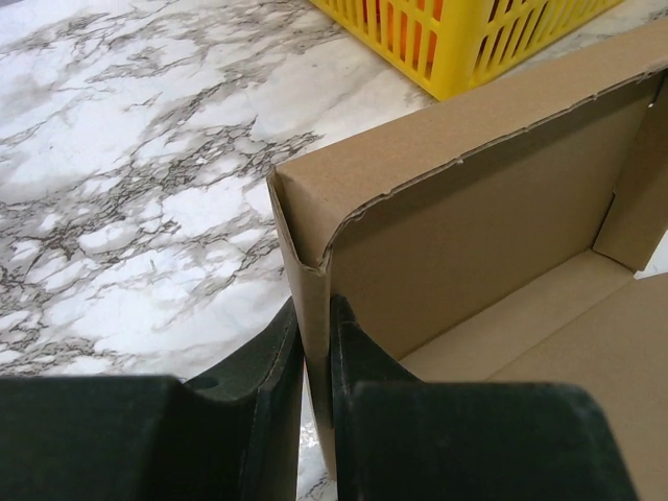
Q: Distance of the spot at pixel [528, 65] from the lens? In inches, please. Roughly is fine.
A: 13 inches.
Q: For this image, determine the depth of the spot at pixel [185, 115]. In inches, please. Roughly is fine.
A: 13 inches.
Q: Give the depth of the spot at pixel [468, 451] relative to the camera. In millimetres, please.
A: 30 millimetres.
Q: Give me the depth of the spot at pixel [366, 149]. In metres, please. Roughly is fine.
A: 0.10 metres.
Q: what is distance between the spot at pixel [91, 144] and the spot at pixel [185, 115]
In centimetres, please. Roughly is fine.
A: 8 centimetres.
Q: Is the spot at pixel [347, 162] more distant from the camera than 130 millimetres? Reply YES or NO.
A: NO.
